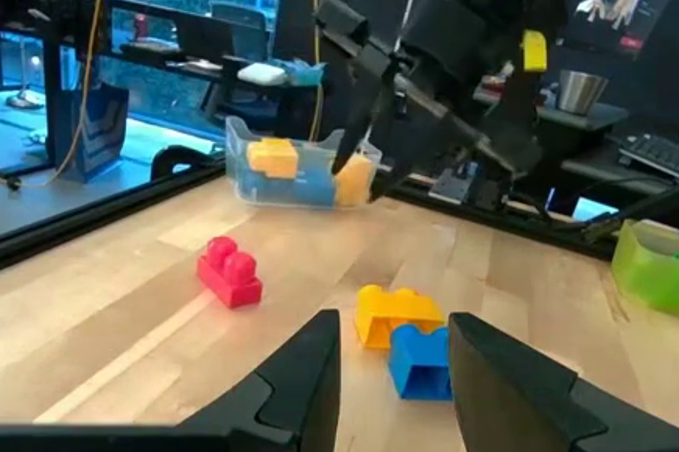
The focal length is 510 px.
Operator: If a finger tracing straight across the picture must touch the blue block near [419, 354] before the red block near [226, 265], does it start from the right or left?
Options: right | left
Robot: right
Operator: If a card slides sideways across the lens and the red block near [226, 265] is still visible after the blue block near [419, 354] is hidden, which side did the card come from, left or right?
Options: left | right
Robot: right
